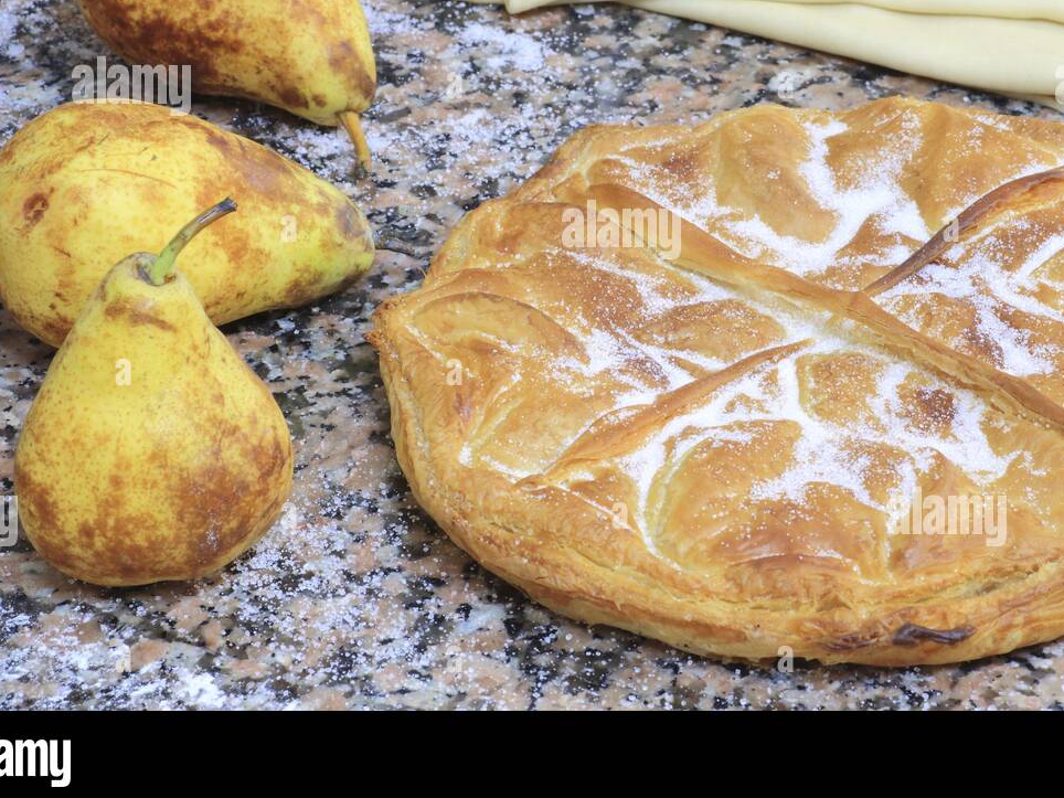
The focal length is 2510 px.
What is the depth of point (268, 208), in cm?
70.2
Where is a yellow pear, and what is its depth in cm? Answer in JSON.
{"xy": [142, 198], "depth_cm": 67.2}
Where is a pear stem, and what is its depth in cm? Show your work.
Location: (184, 240)
Edge pixels: (148, 278), (232, 198)
Apparent span = sqrt((232 - 148)^2 + (278 - 198)^2) = 116 px
Actual span ≈ 2.8 cm
Distance = focal length * actual span / apparent span = 2510 * 2.8 / 116 = 60.6 cm
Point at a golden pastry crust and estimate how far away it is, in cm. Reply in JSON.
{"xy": [836, 379], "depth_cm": 66.0}
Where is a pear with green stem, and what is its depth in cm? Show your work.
Location: (149, 435)
Edge pixels: (138, 584), (190, 222)
Apparent span = sqrt((190 - 138)^2 + (584 - 222)^2) = 366 px
Actual span ≈ 9.0 cm
Distance = focal length * actual span / apparent span = 2510 * 9.0 / 366 = 61.7 cm
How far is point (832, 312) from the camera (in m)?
0.68
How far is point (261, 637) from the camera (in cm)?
62.9
